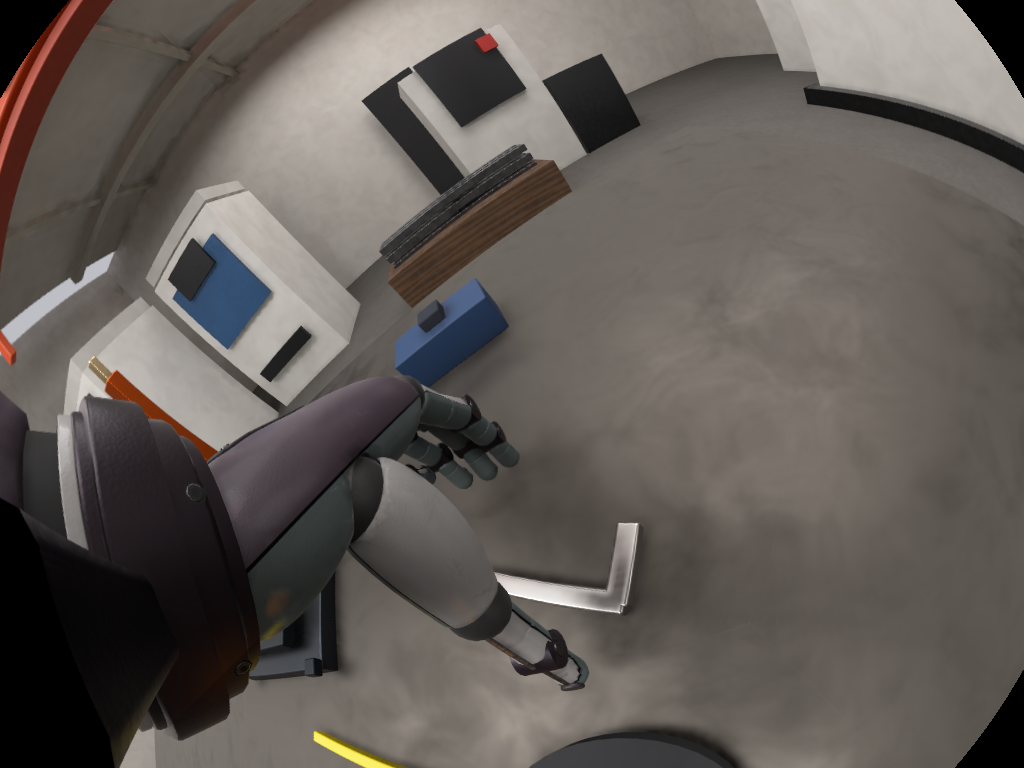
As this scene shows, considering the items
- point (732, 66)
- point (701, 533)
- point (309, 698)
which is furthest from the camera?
point (732, 66)

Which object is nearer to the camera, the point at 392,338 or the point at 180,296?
the point at 392,338

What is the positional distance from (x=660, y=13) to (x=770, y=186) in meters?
9.38

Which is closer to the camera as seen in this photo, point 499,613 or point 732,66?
point 499,613

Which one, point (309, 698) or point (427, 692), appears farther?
point (309, 698)

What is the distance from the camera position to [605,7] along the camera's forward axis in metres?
4.07

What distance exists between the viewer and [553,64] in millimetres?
4836

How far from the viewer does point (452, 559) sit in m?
0.08

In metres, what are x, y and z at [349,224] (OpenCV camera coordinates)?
(-3.135, -3.078, 5.846)

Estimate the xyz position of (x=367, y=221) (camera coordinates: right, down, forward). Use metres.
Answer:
(-2.783, -3.130, 5.924)

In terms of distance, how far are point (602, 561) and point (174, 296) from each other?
15.762 feet

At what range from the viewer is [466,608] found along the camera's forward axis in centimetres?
8.3

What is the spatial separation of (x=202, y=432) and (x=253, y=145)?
5.41m

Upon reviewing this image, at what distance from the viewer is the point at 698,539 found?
0.15m

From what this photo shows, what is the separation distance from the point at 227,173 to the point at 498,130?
560.9cm

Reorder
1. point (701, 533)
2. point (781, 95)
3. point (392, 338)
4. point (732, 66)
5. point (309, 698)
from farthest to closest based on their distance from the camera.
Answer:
point (732, 66) > point (781, 95) > point (392, 338) > point (309, 698) > point (701, 533)

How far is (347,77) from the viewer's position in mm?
4128

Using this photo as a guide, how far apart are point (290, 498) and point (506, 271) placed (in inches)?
17.10

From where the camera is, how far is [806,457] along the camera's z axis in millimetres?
135

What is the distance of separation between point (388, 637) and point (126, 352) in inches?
175.65

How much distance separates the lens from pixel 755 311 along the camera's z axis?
0.20 meters

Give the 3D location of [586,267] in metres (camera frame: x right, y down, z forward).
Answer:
(0.078, -0.122, 0.352)

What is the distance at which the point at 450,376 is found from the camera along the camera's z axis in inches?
14.49
